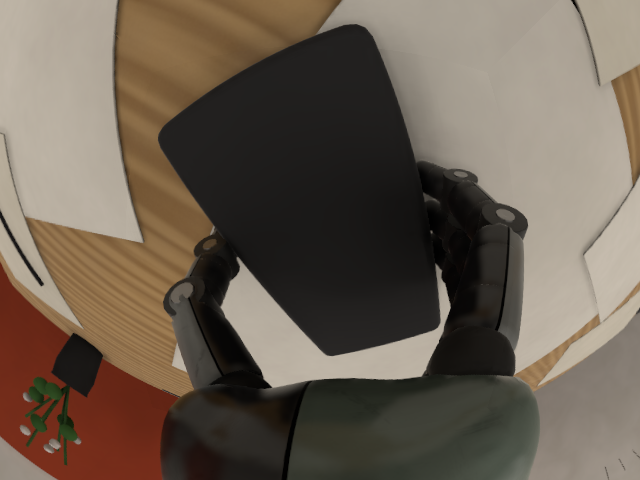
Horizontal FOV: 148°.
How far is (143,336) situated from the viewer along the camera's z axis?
1.079 ft

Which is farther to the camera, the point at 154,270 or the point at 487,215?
the point at 154,270

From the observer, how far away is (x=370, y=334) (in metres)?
0.166

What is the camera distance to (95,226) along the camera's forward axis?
0.183 m

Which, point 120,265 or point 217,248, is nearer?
point 217,248

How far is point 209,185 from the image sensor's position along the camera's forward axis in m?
0.097

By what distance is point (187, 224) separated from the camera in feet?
0.599

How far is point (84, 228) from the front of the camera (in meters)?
0.185

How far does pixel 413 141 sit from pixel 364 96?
0.072m

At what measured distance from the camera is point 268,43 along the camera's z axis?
0.345ft

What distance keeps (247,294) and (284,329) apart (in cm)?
6.6

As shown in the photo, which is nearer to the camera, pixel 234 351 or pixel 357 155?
pixel 234 351

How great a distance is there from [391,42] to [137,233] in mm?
247

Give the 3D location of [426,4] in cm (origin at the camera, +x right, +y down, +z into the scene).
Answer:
(5.8, -12.8, 8.2)

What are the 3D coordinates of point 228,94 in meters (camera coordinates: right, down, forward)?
(-0.033, -0.053, 0.075)

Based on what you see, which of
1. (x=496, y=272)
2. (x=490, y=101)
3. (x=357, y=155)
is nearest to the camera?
(x=496, y=272)

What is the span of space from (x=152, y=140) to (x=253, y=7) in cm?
11.2

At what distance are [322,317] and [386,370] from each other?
0.253 metres

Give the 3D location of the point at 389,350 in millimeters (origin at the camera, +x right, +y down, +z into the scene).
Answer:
(89, 142, 288)

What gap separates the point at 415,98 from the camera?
0.118m

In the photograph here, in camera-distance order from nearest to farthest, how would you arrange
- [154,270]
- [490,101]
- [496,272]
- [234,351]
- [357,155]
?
[496,272] < [234,351] < [357,155] < [490,101] < [154,270]

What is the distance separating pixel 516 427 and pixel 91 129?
0.263 m

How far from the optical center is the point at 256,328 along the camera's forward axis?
0.263 metres
